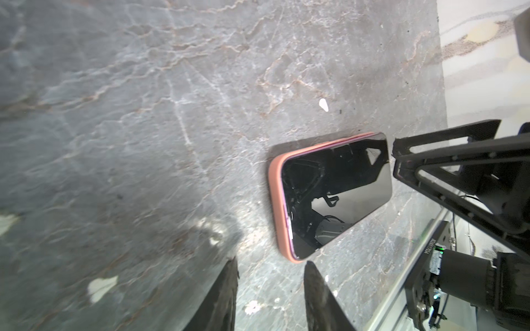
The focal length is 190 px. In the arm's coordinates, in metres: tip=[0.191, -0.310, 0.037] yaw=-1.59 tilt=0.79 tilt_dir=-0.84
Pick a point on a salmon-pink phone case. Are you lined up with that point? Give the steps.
Salmon-pink phone case: pixel (275, 200)
Spot straight below the gripper: (241, 250)
Error right in the picture ≈ 0.021 m
Error up in the picture ≈ 0.028 m
Picture right, in the arm's axes = (cos(yaw), sin(yaw)) = (cos(-1.59), sin(-1.59)) = (-0.019, -1.000)
Picture up, in the arm's axes = (-sin(yaw), cos(yaw)) = (1.000, -0.019)
Move = error right · picture right + error up · picture up = 0.021 · (-0.019, -1.000) + 0.028 · (1.000, -0.019) = (0.028, -0.022) m
Goal = tip + move = (0.191, -0.310) + (0.028, -0.022) = (0.219, -0.332) m
Length of the move = √(0.028² + (-0.022)²) = 0.036 m
Lined up (within 0.02 m)? 0.036 ≥ 0.02, so no
